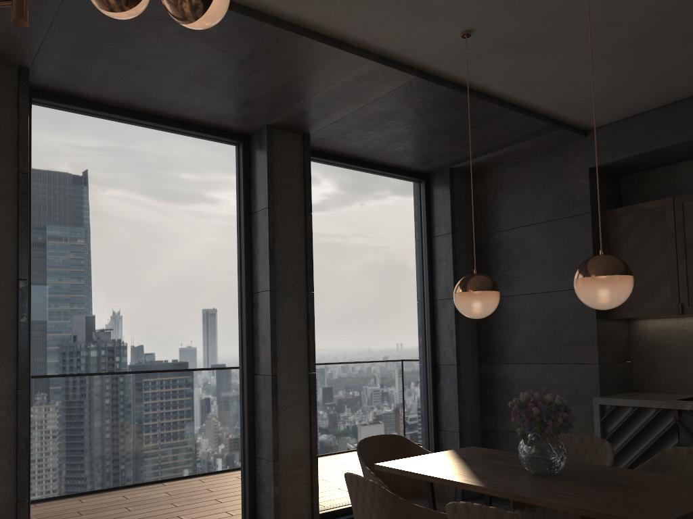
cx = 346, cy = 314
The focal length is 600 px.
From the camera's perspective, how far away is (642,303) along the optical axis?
452 cm

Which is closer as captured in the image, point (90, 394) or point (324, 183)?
point (90, 394)

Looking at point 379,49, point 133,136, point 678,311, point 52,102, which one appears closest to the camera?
point 379,49

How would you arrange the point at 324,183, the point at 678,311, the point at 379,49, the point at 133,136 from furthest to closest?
the point at 324,183, the point at 678,311, the point at 133,136, the point at 379,49

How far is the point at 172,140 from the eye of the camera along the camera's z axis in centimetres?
418

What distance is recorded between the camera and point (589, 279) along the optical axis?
8.21 ft

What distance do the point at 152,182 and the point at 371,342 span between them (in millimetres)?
2201

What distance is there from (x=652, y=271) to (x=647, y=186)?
0.83 metres

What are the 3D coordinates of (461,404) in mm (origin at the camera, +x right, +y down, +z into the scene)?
(1046, 819, 5417)

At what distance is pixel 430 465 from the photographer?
3037 millimetres

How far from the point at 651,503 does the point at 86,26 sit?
3.31 metres

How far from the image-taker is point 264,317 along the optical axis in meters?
4.29

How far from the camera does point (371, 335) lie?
203 inches

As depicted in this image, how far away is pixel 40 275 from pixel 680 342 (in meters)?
4.58

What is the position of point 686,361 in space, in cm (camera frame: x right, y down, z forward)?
(261, 37, 459)

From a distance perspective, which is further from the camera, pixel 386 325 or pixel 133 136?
pixel 386 325

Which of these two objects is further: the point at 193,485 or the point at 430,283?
the point at 430,283

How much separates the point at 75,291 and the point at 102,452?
103cm

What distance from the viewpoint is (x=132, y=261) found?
3.96 meters

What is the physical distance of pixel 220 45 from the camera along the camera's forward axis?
3182mm

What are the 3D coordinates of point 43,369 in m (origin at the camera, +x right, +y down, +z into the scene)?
(-1.82, 0.33, 3.59)

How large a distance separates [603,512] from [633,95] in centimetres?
314

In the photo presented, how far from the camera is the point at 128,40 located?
3.10 metres
